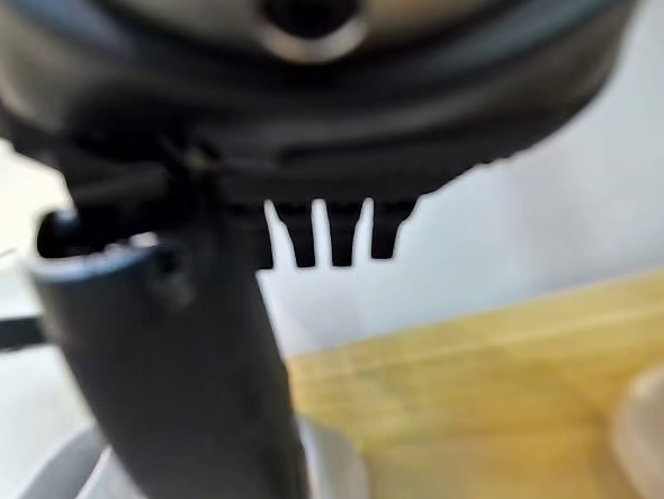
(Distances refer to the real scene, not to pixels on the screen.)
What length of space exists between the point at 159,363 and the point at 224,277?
0.02 meters

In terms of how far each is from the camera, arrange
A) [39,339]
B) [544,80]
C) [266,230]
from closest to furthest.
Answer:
[544,80] → [266,230] → [39,339]

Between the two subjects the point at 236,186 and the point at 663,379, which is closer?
the point at 236,186

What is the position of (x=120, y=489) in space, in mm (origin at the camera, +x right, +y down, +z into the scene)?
(-79, 90, 124)

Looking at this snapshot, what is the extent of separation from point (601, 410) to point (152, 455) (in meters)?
0.20

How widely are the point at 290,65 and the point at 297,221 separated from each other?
0.204ft

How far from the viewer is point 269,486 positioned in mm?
83

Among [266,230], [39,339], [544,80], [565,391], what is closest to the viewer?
[544,80]

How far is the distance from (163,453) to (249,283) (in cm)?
3.8

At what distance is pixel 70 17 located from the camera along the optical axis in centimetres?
4.2

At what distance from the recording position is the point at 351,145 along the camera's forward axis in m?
0.06

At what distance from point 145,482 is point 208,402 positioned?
0.02m

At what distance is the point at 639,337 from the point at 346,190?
0.568ft

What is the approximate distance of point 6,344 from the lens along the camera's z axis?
0.703ft

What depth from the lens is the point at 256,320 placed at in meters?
0.07

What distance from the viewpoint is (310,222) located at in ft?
0.35

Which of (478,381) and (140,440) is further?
(478,381)

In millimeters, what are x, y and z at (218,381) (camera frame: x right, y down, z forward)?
(-22, 26, 67)

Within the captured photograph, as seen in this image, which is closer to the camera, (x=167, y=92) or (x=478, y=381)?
(x=167, y=92)

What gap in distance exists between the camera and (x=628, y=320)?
0.15 meters

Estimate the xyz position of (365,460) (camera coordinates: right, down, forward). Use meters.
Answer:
(0.021, 0.134, 0.208)

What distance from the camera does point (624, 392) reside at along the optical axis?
0.510 feet

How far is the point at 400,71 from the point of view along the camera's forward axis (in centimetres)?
4.7
